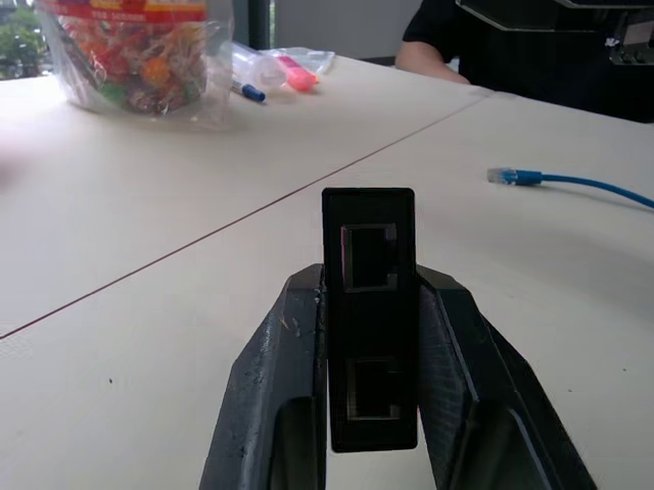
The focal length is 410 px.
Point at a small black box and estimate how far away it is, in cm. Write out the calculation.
Pixel: (369, 328)
Edges: (368, 187), (378, 451)
Size in the image = sqrt((378 - 368)^2 + (451 - 187)^2) = 264 px
Real size ≈ 5.5 cm
Depth = focal length * real size / size in the image = 410 * 5.5 / 264 = 8.5 cm
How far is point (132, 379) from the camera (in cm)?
15.3
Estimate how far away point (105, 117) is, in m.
0.391
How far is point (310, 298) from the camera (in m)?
0.075
